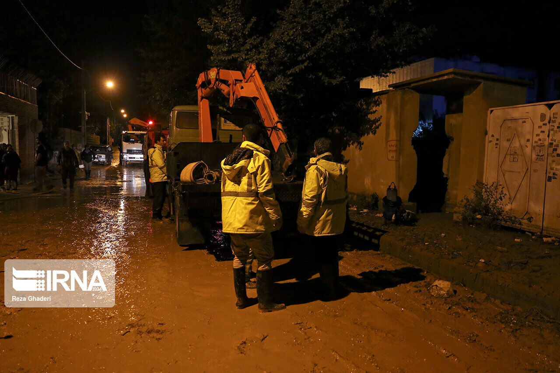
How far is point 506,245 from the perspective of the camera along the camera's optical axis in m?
6.26

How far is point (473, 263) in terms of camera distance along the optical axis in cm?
530

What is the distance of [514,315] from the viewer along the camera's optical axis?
416cm

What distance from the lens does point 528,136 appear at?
22.7ft

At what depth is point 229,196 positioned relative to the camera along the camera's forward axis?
4031 mm

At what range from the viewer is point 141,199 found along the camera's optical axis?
12.4m

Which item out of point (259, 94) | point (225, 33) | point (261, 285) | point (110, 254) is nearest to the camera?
point (261, 285)

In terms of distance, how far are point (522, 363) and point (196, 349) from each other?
2765 mm

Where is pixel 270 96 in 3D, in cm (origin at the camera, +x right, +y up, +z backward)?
(-29, 264, -1121)

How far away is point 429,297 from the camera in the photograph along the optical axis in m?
4.64

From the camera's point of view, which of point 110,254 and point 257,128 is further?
point 110,254

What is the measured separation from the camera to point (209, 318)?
13.0ft

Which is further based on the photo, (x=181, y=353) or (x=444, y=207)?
(x=444, y=207)

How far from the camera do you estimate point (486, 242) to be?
638cm

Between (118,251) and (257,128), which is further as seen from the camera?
(118,251)

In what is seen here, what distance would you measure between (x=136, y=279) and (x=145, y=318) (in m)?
1.32

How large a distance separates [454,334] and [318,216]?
179 cm

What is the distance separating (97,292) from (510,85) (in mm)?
8676

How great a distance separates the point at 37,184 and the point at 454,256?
14.9 metres

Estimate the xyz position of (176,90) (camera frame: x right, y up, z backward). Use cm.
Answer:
(-461, 425, -1698)

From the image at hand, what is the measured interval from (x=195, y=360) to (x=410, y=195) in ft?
26.4

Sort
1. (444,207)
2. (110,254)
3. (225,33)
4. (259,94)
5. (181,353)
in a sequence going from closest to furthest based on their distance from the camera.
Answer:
(181,353)
(110,254)
(259,94)
(444,207)
(225,33)

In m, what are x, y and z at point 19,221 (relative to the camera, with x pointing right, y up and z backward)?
(-5.91, -0.79, -8.71)
